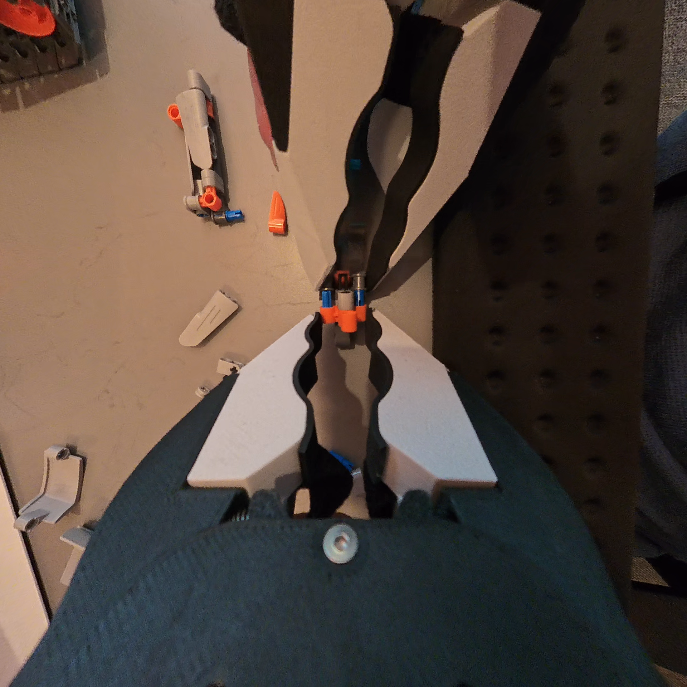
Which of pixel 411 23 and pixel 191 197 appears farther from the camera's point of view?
pixel 191 197

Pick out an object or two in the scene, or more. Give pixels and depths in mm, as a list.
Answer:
- pale grey curved panel (208, 318): 164 mm
- grey angled bracket (55, 483): 185 mm
- tabletop (92, 289): 175 mm
- black studded mat (550, 296): 137 mm
- orange wedge (277, 220): 157 mm

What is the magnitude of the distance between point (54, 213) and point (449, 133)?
0.223 metres

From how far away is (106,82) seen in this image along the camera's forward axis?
0.538 ft

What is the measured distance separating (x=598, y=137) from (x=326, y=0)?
0.137 m

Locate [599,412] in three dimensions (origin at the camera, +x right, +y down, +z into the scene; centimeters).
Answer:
(12.4, 3.3, 14.0)

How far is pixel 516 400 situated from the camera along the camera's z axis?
0.142m

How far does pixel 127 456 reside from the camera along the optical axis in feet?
0.601

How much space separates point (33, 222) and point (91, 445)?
0.141 metres

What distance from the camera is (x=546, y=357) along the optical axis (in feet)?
0.458

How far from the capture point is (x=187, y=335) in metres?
0.166

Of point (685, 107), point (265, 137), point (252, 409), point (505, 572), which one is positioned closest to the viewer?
point (505, 572)

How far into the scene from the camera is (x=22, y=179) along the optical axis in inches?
6.78

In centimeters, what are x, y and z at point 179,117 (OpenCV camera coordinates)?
(-8.8, -12.1, 15.5)

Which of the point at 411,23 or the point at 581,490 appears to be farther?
the point at 581,490

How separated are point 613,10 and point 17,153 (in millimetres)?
315

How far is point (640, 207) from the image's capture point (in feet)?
0.430

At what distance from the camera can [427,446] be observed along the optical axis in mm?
70
